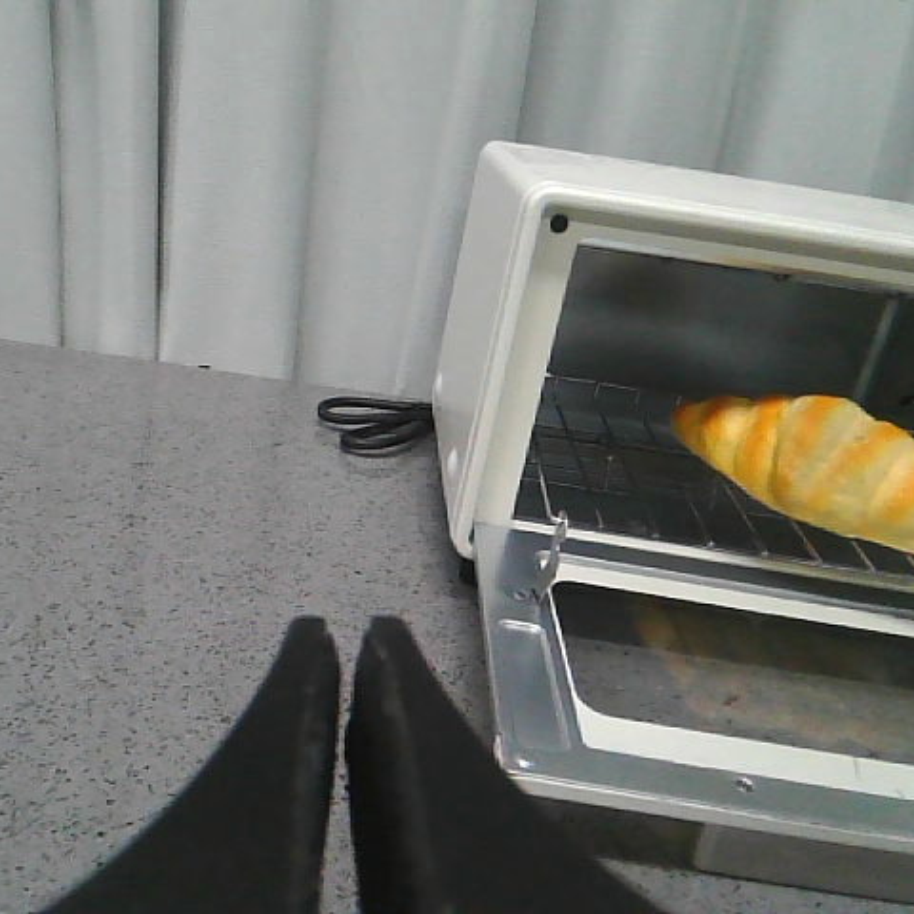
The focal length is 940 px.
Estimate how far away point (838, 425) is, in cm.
41.9
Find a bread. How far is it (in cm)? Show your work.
Position in the image: (838, 471)
Opposite edges: (804, 521), (846, 401)
Apparent span = √((846 − 804)² + (521 − 401)²) = 127 px
True span ≈ 5.9 cm
Depth = focal length × true span / apparent span = 940 × 5.9 / 127 = 43.7 cm
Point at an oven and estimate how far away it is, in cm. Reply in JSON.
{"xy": [720, 665], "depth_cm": 44.1}
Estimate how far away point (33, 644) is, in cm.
38.7
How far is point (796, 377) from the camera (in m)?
0.617
